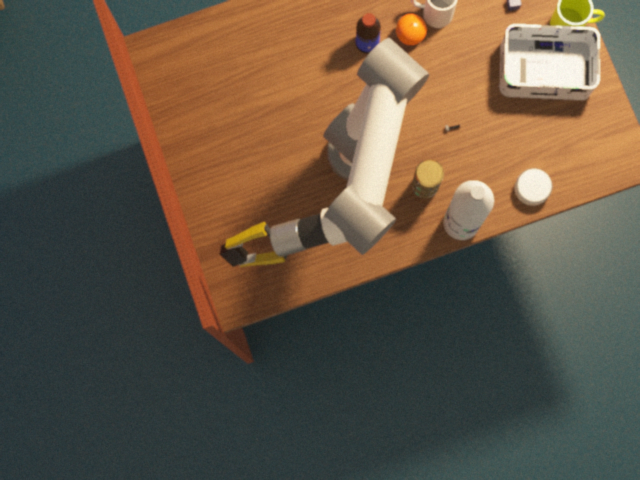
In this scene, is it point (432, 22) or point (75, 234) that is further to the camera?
point (75, 234)

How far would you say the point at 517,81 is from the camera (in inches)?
102.17

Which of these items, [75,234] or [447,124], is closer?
[447,124]

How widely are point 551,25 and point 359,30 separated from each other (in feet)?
1.604

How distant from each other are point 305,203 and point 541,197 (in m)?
0.562

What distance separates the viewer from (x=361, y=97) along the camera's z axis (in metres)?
2.297

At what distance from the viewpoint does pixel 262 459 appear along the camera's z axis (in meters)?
3.266

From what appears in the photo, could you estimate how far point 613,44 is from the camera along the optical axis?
11.453 ft

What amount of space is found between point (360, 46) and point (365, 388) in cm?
117.7

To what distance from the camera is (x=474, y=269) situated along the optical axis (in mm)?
3362

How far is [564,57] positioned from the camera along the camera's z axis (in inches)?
102.52

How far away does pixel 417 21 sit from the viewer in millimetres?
2562

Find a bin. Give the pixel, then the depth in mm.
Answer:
(549, 62), 2602 mm

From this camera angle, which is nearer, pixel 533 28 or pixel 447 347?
pixel 533 28

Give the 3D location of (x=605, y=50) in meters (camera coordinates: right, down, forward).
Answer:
(0.704, -0.467, 2.608)

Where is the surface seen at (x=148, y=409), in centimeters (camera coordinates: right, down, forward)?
(-53.5, 52.9, 330.1)

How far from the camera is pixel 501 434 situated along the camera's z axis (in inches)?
128.56

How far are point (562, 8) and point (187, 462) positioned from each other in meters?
1.740
